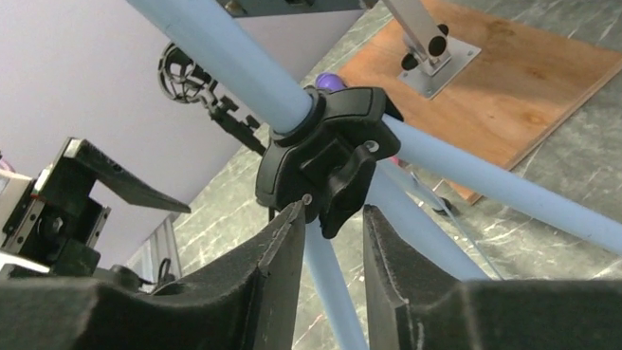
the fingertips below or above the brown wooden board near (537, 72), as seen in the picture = below
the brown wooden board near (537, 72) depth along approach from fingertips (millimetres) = 310
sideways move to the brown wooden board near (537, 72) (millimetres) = right: 227
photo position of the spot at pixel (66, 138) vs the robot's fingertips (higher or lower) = higher
